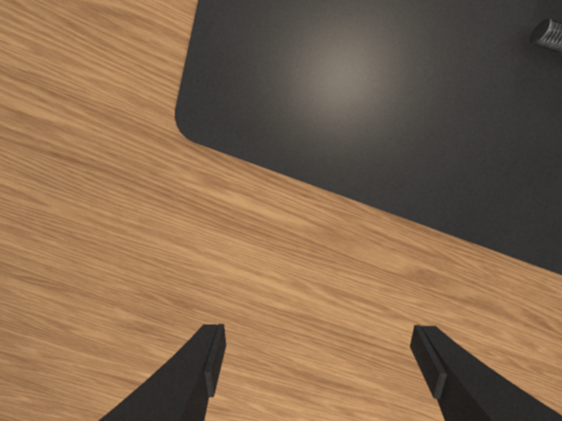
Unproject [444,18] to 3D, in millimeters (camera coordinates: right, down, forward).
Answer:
(87, -102, 155)

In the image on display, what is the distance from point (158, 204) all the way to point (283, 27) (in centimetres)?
13.7

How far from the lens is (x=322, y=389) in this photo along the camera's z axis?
0.275 metres

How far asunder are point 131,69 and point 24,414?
35.9 centimetres

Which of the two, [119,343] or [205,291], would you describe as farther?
[119,343]

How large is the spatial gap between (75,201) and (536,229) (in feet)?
1.046

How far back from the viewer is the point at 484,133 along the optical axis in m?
0.177

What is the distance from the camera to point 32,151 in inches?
7.78

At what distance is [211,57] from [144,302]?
0.192m

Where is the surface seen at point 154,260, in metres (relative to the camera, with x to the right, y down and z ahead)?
(-0.095, 0.037, 0.227)

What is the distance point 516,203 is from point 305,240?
0.467ft

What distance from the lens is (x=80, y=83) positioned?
17.9 centimetres

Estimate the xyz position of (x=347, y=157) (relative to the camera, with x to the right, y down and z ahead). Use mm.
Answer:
(42, -33, 187)

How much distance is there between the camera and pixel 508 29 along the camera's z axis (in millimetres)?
156

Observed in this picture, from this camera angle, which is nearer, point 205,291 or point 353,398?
point 205,291

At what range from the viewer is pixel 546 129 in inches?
6.88

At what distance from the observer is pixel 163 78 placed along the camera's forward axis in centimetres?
17.6

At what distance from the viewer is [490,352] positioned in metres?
0.249

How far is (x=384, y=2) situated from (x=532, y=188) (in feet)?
0.487

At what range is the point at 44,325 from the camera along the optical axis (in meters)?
0.259
